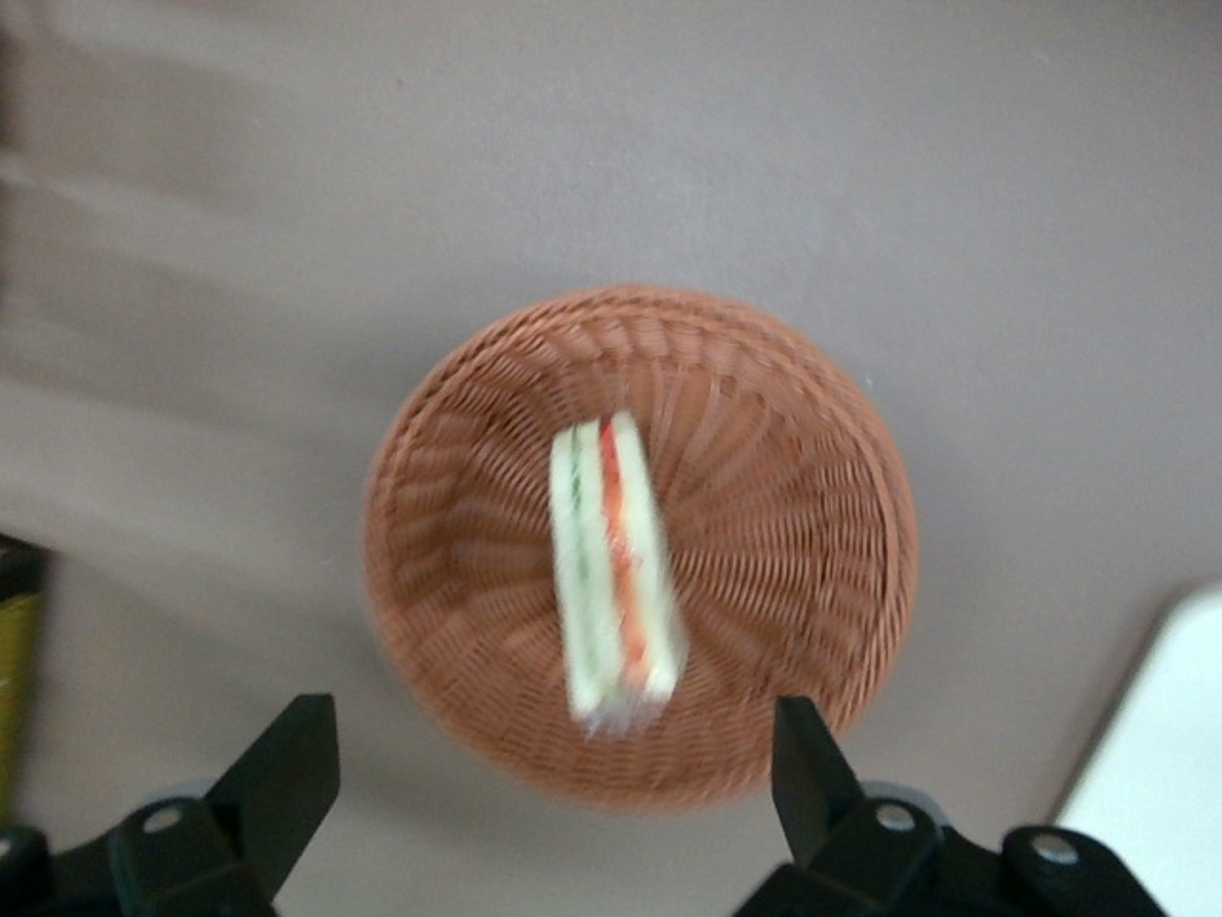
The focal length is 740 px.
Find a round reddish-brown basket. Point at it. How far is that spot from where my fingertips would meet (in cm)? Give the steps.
Where the fingertips would meet: pixel (561, 706), depth ≈ 16.3 cm
Round reddish-brown basket: pixel (774, 463), depth ≈ 40.9 cm
Forward = object depth − fingertip depth = 40.9 − 16.3 = 24.6 cm
Right of the fingertips ≈ 9.9 cm
Down from the fingertips ≈ -5.5 cm
Total distance = √(forward² + right² + down²) = √(24.6² + 9.9² + (-5.5)²) = 27.1 cm
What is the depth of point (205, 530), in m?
0.45
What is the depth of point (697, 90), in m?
0.38
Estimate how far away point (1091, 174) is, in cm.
37.9
